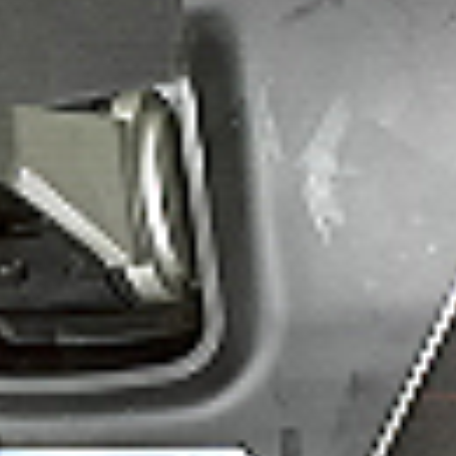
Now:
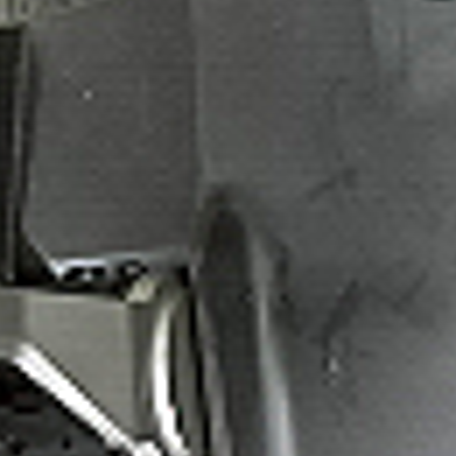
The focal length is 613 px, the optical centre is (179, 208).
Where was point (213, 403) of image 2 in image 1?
[199, 224]
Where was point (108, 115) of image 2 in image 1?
out of view
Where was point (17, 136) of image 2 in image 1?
out of view
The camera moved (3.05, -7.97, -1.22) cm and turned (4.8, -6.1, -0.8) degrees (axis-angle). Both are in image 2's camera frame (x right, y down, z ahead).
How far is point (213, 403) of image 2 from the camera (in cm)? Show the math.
Match in image 1: (199, 224)
Lens distortion: small
Corrected for the turn = (199, 224) rotated by (-4.8, 6.1, 0.8) degrees = (265, 277)
Disparity in y = 277 - 403 = -126 px
Pixels from centre = 277 - 208 = 69 px
Depth = (focal length * move down - pixels from centre * move ahead) / disparity = (613 * (-7.97) - 69 * (-1.22)) / (-126) = (-4885.61 - (-84.18)) / (-126) = -4801.43 / (-126) = 38.1 cm
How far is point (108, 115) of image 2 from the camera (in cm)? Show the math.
Match in image 1: out of view, so can't triangulate
Depth by eye: about 51.1 cm
